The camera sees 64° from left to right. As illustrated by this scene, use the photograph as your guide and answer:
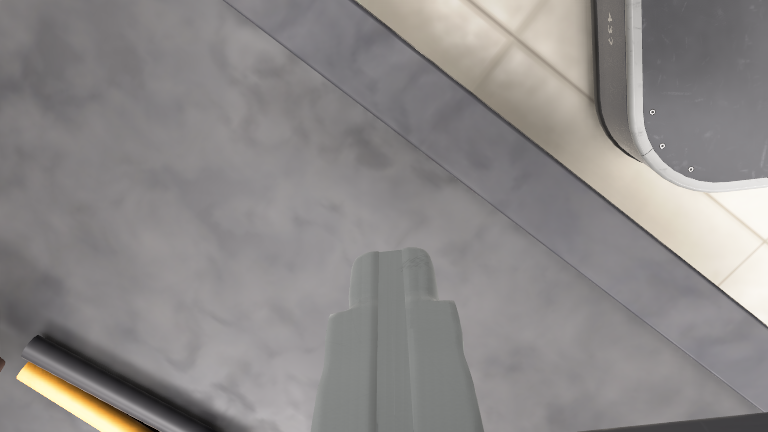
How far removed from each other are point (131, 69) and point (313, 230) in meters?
0.132

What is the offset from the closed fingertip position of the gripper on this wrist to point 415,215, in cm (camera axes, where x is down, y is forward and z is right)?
(-1.8, 18.2, 1.5)

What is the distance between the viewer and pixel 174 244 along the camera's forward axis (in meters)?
0.361

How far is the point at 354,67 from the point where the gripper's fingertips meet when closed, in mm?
178

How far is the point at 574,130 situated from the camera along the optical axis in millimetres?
1094

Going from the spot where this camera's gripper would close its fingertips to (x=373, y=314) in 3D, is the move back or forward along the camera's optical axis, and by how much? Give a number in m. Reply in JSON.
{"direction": "back", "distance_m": 0.035}

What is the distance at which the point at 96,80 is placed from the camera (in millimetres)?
334

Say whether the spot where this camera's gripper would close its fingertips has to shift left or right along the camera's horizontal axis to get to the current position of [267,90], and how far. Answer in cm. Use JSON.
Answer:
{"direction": "left", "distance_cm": 6.6}

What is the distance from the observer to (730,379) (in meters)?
0.352

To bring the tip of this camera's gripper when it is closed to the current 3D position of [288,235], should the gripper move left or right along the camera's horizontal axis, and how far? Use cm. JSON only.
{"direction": "left", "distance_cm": 5.8}

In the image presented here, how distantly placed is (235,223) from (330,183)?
6.1cm

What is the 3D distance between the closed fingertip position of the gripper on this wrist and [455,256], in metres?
0.192

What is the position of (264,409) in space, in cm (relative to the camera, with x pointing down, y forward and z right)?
(12.4, 39.2, -7.6)

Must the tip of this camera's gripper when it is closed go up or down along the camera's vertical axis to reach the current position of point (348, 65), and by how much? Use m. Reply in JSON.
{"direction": "up", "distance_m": 0.095}

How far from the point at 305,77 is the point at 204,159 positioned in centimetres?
7.5

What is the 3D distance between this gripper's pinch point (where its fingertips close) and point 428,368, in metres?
0.055

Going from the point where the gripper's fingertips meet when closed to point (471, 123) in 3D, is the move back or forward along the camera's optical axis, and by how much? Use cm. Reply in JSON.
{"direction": "forward", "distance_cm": 15.4}

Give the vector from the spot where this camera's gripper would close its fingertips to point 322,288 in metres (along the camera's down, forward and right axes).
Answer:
(0.025, 0.200, -0.039)

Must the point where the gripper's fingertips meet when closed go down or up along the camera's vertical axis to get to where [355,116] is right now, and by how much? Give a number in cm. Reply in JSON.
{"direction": "up", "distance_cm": 7.1}

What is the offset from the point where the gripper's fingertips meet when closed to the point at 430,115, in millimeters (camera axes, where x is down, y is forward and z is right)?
(-70, 155, 21)
